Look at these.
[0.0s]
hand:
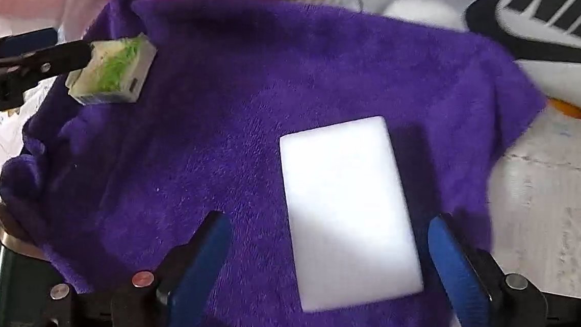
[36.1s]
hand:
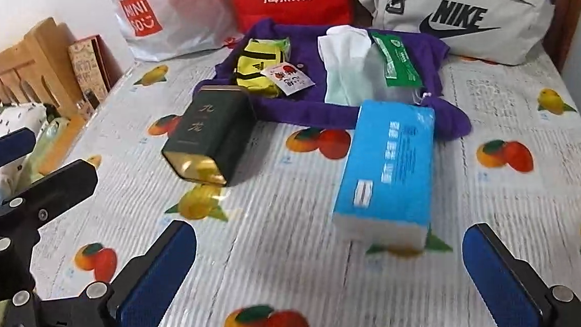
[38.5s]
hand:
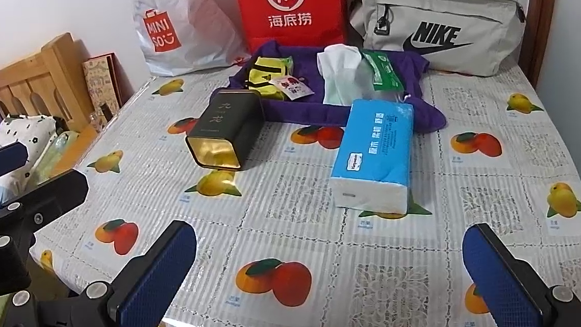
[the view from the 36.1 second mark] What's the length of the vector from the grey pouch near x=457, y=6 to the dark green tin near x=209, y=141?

16.9 inches

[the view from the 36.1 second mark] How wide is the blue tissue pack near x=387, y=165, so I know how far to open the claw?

3.4 inches

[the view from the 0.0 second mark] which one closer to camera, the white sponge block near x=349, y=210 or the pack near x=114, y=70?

the white sponge block

